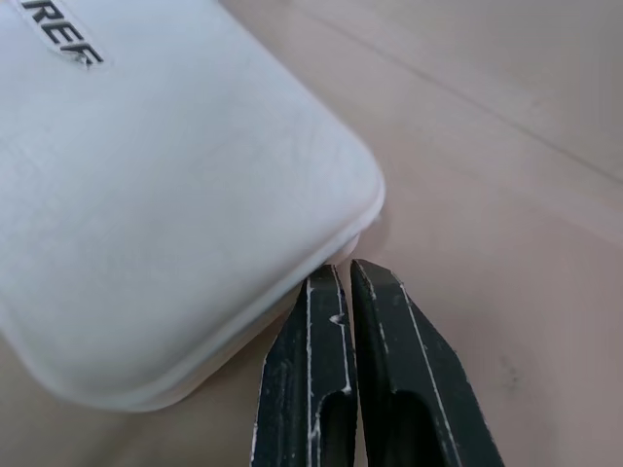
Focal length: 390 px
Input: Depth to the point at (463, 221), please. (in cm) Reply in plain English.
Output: Looks like 12cm.
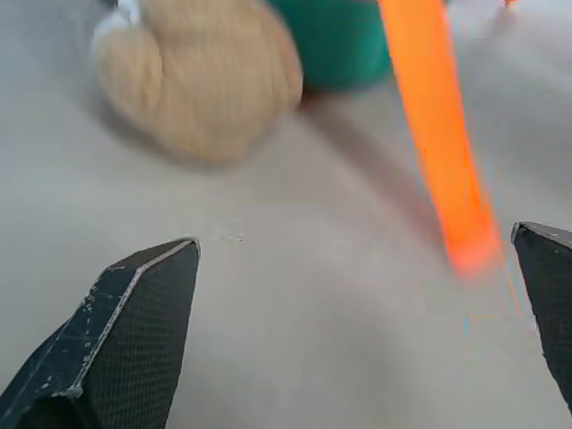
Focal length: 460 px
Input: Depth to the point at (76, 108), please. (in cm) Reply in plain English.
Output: Looks like 21cm.
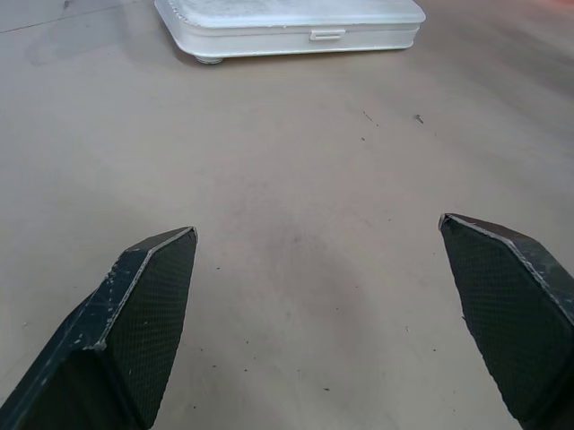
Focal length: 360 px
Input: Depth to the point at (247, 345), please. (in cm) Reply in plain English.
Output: Looks like 13cm.
